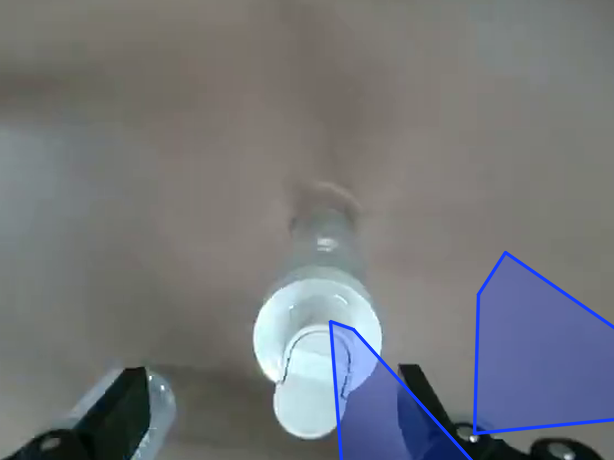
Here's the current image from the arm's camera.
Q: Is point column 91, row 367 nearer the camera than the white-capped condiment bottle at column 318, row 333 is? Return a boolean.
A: False
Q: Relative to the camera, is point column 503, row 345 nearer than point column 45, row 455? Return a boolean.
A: False
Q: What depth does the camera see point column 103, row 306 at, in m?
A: 0.442 m.
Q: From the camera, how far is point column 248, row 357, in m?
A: 0.446 m.
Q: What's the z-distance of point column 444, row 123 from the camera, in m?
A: 0.394 m.
